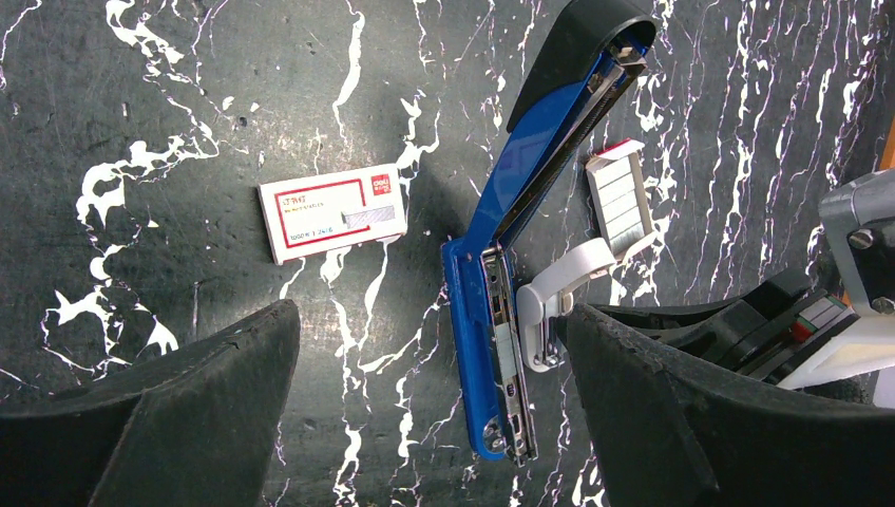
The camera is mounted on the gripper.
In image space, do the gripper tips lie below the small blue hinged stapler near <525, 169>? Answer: Yes
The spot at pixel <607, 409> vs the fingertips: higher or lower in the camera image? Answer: Lower
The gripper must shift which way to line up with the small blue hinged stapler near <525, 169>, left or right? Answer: Right
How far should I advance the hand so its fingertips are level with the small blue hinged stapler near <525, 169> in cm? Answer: 7.2 centimetres
